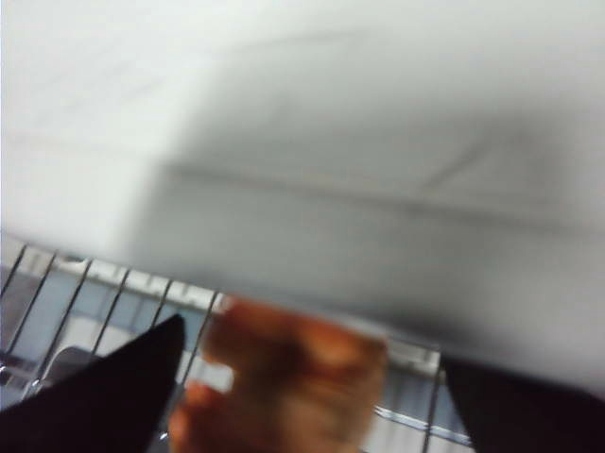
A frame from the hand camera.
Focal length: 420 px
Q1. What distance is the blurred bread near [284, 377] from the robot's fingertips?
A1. 2.3 centimetres.

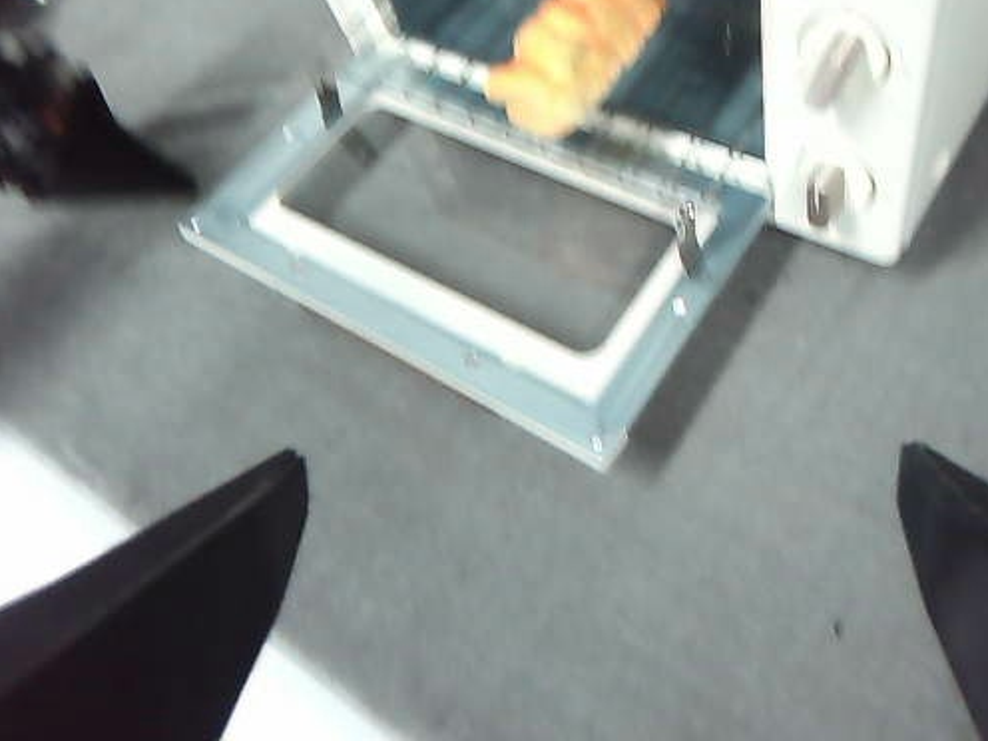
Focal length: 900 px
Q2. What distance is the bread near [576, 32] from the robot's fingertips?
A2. 33.3 centimetres.

